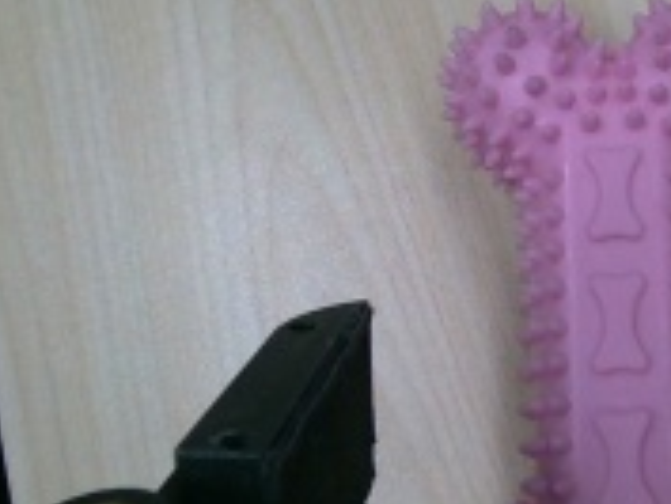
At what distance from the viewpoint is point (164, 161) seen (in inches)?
7.13

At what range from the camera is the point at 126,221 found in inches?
7.09

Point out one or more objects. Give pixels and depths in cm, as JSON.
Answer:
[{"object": "pink bone toy", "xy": [623, 346], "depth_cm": 11.7}]

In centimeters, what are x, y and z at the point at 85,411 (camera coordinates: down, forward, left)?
(3.1, 17.2, 4.7)

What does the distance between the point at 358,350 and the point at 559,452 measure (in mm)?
42

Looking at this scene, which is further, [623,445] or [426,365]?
[426,365]

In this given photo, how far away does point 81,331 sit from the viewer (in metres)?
0.177

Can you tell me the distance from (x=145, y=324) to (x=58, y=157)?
0.139 ft

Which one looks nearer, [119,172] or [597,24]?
[597,24]

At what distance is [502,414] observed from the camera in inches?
5.76

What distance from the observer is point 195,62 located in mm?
185

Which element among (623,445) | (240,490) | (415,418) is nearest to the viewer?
(240,490)

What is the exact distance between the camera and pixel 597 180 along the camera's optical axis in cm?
12.5

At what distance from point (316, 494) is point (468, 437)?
0.073 meters

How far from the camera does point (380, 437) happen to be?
0.499ft

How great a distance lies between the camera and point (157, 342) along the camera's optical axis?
0.171 metres

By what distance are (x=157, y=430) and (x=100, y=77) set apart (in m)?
0.076

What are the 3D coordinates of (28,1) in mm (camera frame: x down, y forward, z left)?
(-54, 202, 65)
